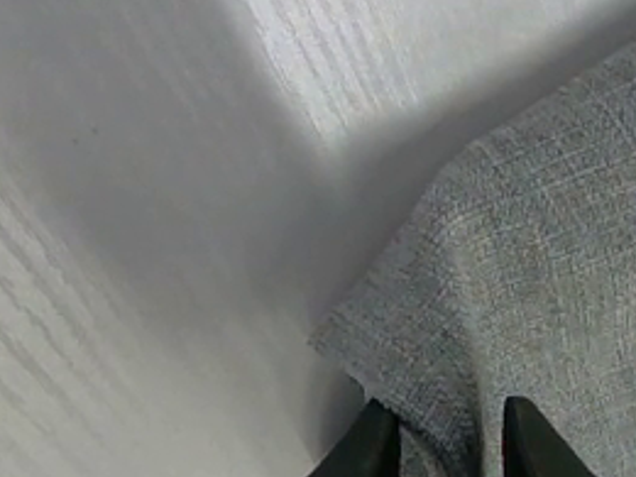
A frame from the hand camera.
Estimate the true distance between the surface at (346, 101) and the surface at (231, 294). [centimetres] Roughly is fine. Estimated: 4 centimetres.
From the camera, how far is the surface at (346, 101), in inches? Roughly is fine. The camera is 6 inches from the surface at (346, 101).
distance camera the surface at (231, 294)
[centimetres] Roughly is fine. The depth is 16 centimetres.
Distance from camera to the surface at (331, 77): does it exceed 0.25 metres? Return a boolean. false
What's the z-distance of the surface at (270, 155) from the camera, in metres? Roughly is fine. I'd say 0.15 metres.
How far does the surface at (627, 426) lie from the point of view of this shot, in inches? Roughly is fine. 7 inches or so.
